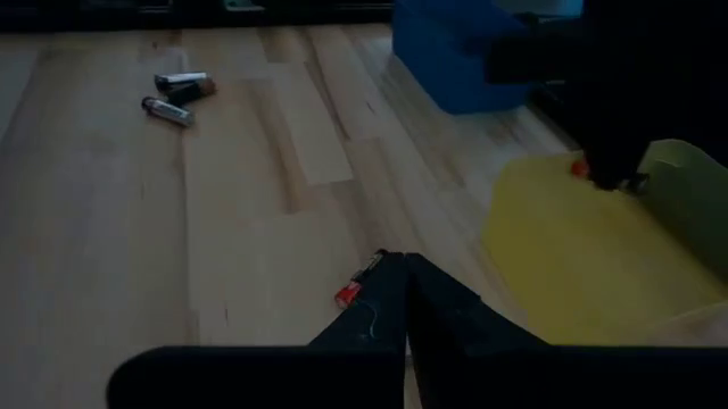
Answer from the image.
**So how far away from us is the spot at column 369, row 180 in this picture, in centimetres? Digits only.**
31.9

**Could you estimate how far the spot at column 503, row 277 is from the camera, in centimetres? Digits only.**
26.8

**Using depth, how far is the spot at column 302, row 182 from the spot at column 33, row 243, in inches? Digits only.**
7.3

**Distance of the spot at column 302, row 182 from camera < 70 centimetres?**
yep

